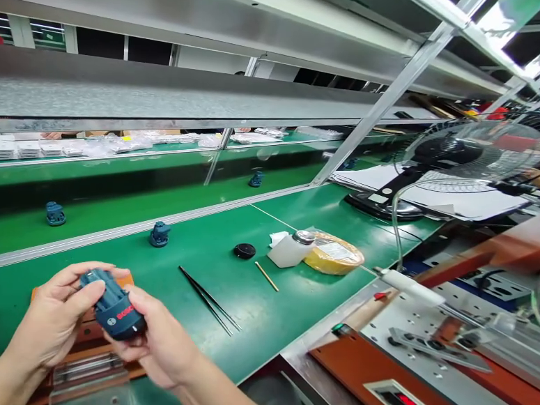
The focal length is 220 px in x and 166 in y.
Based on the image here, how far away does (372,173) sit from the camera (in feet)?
4.919

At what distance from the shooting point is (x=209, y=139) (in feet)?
4.691

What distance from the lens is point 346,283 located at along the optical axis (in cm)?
67.9

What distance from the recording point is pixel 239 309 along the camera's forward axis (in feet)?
1.543

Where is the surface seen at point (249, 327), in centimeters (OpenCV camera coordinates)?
(-3.6, 30.2, 44.7)

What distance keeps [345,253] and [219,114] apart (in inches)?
21.59

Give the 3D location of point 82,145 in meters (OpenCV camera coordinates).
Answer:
(-0.826, -0.370, 0.800)

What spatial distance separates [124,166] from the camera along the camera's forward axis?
1.433 meters

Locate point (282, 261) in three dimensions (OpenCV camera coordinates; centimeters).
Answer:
(2.4, 18.5, 61.8)

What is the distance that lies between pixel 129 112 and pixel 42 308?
43.3cm

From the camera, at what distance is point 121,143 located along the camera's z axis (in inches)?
38.45

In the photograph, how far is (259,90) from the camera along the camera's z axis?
2.564ft

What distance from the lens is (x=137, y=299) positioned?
19.4 cm

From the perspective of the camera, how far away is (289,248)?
0.594m
